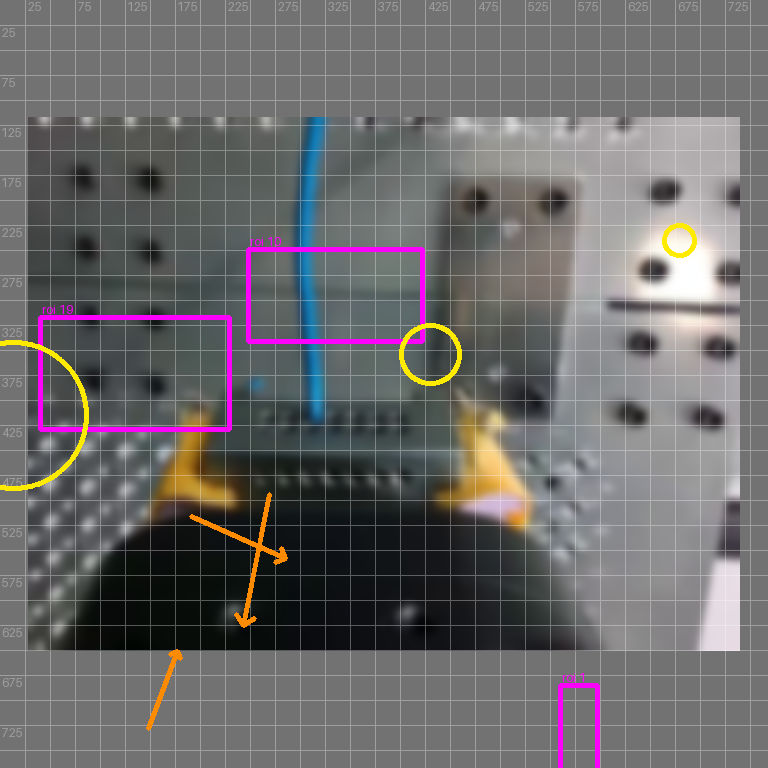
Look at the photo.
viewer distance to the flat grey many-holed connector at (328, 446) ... 115 millimetres.
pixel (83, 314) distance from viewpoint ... 320 millimetres.
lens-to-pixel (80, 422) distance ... 331 millimetres.
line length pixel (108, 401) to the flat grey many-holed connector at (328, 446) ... 245 millimetres.
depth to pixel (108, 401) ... 328 millimetres.
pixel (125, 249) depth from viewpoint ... 312 millimetres.
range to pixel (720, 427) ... 304 millimetres.
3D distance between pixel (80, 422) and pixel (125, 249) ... 88 millimetres.
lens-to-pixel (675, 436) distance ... 311 millimetres.
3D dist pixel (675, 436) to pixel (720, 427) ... 17 millimetres.
